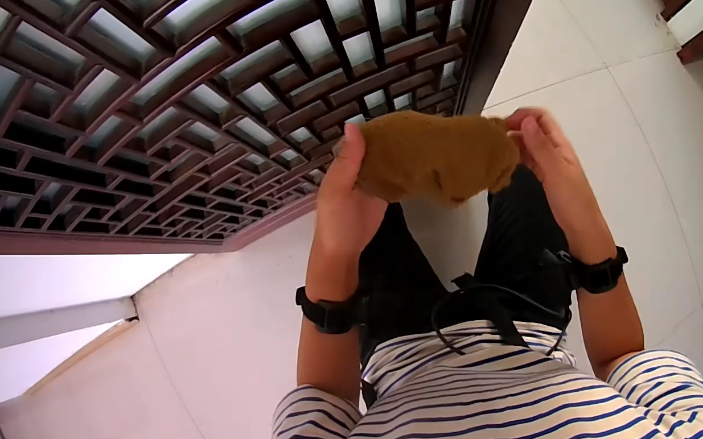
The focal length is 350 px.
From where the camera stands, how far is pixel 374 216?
0.319 metres

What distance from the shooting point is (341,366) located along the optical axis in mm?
347

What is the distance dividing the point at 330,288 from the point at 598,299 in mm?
277

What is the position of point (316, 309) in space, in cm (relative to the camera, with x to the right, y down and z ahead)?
(-3.5, 8.5, 32.9)

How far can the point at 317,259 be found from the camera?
309 mm

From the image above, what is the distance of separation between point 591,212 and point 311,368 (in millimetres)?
317

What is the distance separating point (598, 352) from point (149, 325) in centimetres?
116.9

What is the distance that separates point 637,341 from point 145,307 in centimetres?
122.5

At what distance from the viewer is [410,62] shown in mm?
371

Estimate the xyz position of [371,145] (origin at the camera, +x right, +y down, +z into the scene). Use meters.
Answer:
(0.014, -0.057, 0.267)

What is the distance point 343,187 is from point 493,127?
0.128 meters

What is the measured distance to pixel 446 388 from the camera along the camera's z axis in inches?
12.13

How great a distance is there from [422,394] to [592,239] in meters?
0.222

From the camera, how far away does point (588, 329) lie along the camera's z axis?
0.314 meters

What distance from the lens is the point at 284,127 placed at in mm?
413

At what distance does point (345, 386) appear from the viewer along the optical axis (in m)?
0.352

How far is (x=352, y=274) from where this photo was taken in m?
0.327

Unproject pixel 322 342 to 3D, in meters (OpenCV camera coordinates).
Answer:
(-0.032, 0.122, 0.339)
